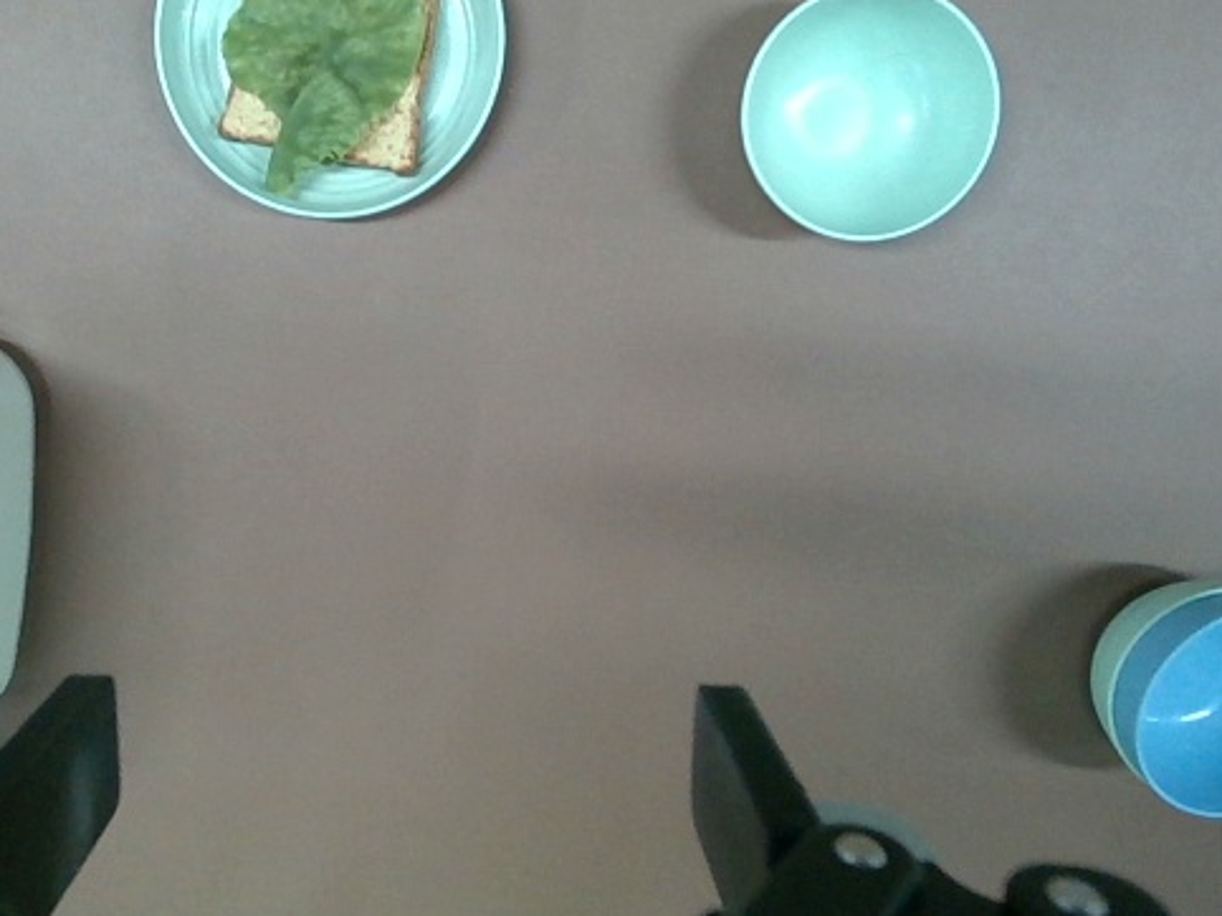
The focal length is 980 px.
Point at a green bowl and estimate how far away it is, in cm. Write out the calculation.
Location: (874, 89)
Edge pixels: (742, 110), (998, 110)
Apparent size = 998 - 742 = 256 px
True size ≈ 13.3 cm
Distance from the camera = focal length · true size / apparent size = 980 · 13.3 / 256 = 50.9 cm
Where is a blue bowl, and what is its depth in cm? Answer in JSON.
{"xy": [1195, 679], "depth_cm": 59.0}
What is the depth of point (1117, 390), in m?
0.586
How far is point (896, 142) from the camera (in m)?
0.557
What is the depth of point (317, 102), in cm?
54.0
